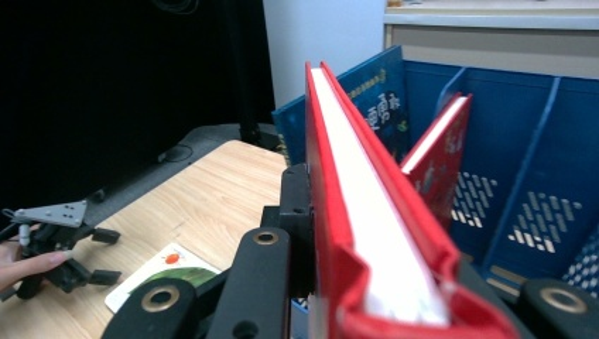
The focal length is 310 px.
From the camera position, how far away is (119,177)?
5.324ft

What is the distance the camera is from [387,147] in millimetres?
380

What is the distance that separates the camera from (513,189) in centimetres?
27.6

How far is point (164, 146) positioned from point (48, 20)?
2.601 ft

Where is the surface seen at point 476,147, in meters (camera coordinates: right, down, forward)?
(0.218, -0.027, 0.372)

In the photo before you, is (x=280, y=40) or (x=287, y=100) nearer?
(x=280, y=40)

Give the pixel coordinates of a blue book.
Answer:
[360, 103]

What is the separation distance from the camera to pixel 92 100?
1364mm

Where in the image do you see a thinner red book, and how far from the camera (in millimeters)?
[440,151], 287 millimeters

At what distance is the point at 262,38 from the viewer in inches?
61.03

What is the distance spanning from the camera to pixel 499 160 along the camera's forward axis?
364mm

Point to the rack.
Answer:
(516, 175)

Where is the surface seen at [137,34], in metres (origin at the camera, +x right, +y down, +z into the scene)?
(-0.756, -0.635, 1.432)

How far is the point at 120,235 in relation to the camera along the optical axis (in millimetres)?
554

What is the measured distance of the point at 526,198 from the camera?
36.8 cm

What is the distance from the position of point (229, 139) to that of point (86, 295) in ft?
5.433

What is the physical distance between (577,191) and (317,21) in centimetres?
150.0

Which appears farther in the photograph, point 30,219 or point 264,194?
point 264,194

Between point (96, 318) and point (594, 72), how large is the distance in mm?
1593

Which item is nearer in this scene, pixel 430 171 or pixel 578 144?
pixel 430 171
